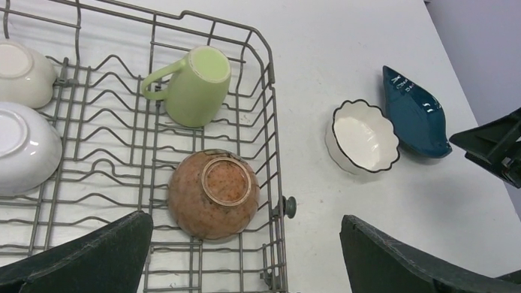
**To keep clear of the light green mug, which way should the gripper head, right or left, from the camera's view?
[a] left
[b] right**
b

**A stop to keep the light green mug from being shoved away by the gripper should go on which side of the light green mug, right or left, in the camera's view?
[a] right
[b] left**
b

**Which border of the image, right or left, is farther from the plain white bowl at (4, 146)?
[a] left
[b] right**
b

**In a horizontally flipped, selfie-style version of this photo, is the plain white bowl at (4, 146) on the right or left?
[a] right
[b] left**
a

